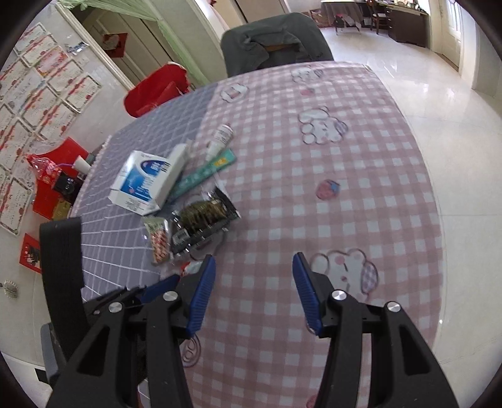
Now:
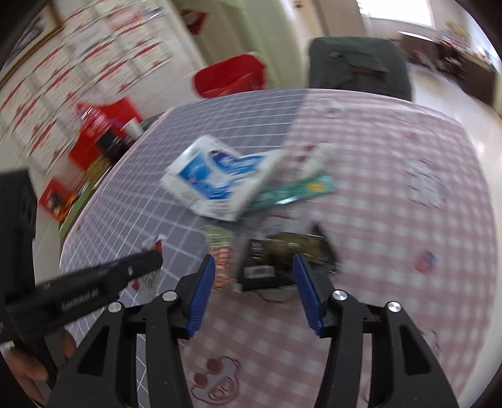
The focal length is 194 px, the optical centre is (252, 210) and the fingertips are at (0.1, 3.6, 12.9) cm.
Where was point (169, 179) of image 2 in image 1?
[114, 196]
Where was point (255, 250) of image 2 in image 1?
[176, 223]
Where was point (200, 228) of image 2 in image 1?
[144, 224]
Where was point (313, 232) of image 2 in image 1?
[213, 195]
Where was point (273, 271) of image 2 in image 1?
[187, 232]
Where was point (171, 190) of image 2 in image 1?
[119, 205]
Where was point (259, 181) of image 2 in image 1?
[170, 171]
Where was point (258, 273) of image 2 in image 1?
[180, 238]
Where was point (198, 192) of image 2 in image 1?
[138, 198]
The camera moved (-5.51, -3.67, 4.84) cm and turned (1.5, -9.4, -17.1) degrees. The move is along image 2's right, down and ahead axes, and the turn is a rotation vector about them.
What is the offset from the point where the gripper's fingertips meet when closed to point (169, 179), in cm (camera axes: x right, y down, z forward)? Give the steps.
In image 1: (114, 196)
Lens distortion: too large to triangulate
Depth by eye ~ 26.2 cm
Right of the camera ~ -12.1 cm
Down from the camera ~ -4.5 cm
From the fingertips = (right, down, depth) - fingertips = (-12.1, -4.5, 26.2) - (0.1, 3.6, 12.9) = (-12.2, -8.1, 13.3) cm
Would closing now pinch that exact spot? no
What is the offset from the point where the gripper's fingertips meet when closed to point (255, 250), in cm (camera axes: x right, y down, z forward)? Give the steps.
In image 1: (176, 223)
Lens distortion: too large to triangulate
Depth by eye ~ 16.7 cm
Right of the camera = (x - centre x) * depth / focal length = (255 - 252) * 16.7 / 194 = 0.3 cm
Down from the camera = (y - centre y) * depth / focal length = (250 - 210) * 16.7 / 194 = 3.4 cm
From the fingertips = (right, down, depth) - fingertips = (0.3, 3.4, 16.7) - (0.1, 3.6, 12.9) = (0.2, -0.2, 3.8) cm
Would closing now pinch that exact spot? no
